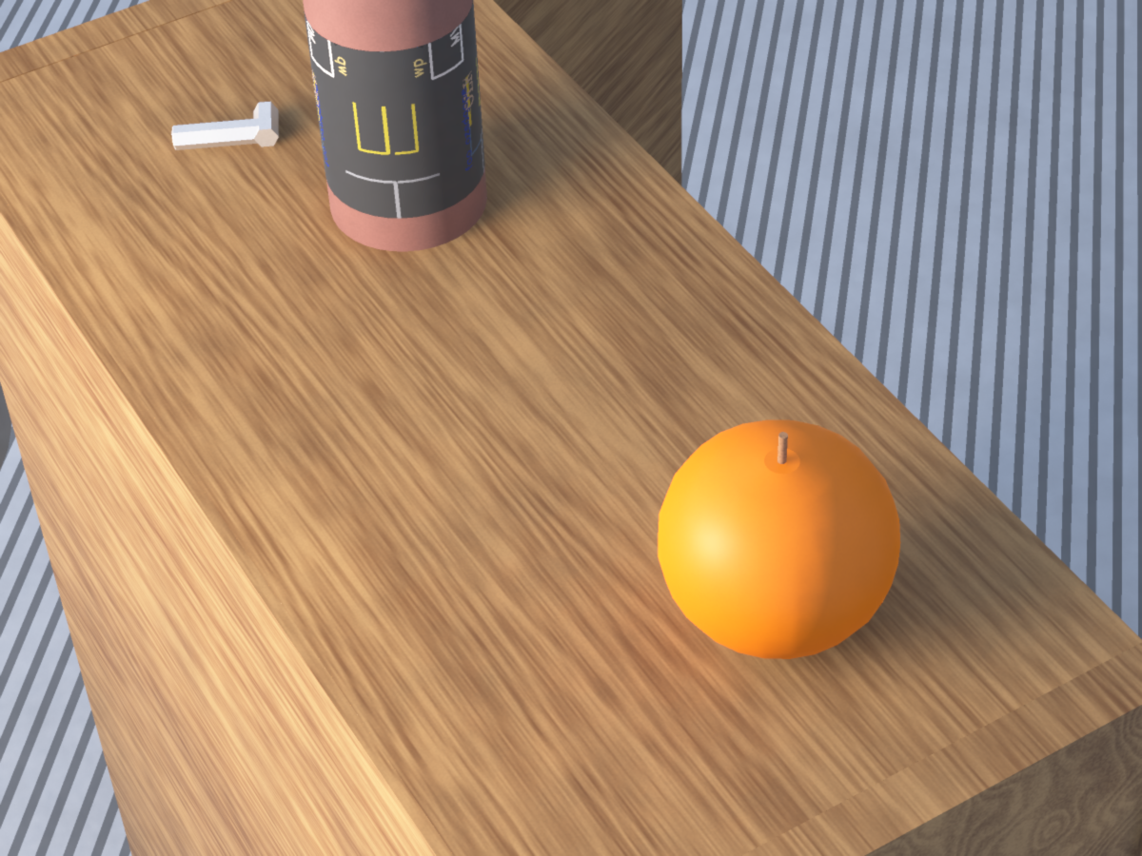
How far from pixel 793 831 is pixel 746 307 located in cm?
21.2

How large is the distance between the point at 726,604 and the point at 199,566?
20.5cm

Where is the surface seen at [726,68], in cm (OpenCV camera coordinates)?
(13.7, -31.5, 209.6)

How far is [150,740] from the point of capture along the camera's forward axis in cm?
102.7

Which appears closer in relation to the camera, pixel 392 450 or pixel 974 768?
pixel 974 768

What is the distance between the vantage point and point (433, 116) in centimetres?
78.8

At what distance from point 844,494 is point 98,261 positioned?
30.3 cm

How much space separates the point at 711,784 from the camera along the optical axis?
2.172ft

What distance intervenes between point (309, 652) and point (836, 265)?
1258 millimetres

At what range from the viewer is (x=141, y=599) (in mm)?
906

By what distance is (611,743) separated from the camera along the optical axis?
67.3cm

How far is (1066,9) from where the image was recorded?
2142 millimetres

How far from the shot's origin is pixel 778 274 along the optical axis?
1.903 metres

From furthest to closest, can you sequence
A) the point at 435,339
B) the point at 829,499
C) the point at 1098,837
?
the point at 435,339 → the point at 1098,837 → the point at 829,499

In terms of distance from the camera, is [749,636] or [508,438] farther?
[508,438]

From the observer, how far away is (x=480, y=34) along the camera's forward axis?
0.913m

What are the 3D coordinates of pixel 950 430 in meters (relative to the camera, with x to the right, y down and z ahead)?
(0.282, 0.002, 1.774)

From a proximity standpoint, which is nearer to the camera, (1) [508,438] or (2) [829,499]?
(2) [829,499]

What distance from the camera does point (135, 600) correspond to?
0.919 meters

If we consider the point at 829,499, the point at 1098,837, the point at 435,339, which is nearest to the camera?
the point at 829,499

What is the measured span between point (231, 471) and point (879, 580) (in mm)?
214

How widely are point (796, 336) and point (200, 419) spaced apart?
0.197 metres

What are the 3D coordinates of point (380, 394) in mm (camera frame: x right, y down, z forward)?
(-62, -11, 776)
